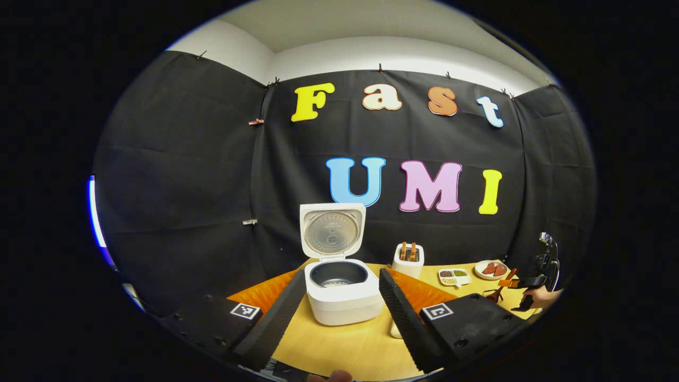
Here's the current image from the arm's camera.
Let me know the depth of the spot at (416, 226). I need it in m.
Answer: 0.824 meters
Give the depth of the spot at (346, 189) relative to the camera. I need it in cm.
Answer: 92.7 centimeters
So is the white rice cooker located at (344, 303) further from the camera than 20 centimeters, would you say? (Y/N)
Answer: Y
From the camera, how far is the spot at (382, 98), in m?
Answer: 0.834 meters
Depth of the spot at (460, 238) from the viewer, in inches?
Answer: 29.1 inches
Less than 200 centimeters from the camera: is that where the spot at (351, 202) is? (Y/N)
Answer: Y
